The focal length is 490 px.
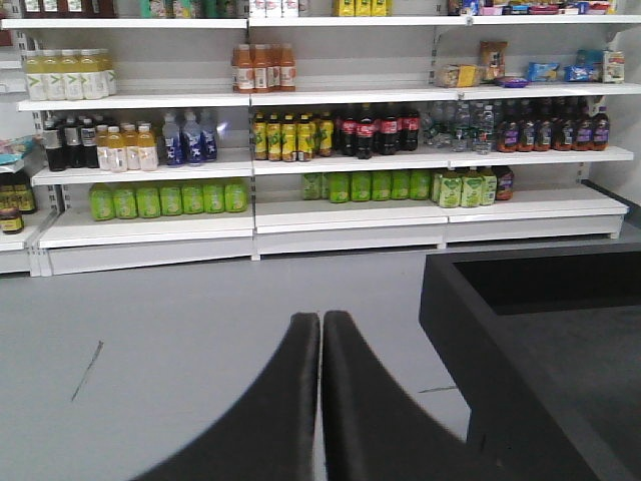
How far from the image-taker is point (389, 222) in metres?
2.273

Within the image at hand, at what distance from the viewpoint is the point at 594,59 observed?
2.394 metres

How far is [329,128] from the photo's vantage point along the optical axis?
2.245 metres

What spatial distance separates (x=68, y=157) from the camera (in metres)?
2.131

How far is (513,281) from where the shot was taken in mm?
630

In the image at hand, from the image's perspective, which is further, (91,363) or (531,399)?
(91,363)

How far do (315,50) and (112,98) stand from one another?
91.0cm

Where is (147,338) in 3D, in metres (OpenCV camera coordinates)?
(-0.588, 0.390, 1.723)

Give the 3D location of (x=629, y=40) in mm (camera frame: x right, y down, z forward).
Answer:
(1522, -905, 2444)

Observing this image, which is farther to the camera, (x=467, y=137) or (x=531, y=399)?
(x=467, y=137)

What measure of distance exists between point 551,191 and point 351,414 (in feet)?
9.211

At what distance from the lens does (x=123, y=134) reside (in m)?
2.061

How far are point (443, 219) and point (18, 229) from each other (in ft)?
6.146

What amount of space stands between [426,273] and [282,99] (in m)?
1.603

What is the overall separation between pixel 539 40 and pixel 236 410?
8.997 feet

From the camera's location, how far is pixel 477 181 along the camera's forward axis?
92.03 inches

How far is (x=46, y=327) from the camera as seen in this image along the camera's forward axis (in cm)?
178.5

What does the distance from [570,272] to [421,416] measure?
0.643 metres

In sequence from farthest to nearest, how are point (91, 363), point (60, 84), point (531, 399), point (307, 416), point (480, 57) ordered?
1. point (480, 57)
2. point (60, 84)
3. point (91, 363)
4. point (531, 399)
5. point (307, 416)

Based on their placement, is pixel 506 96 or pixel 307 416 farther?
pixel 506 96

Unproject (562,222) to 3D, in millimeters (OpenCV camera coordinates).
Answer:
(1173, -11, 2405)

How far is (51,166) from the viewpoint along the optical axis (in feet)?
6.932

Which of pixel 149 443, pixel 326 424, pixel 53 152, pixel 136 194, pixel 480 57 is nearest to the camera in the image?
pixel 326 424
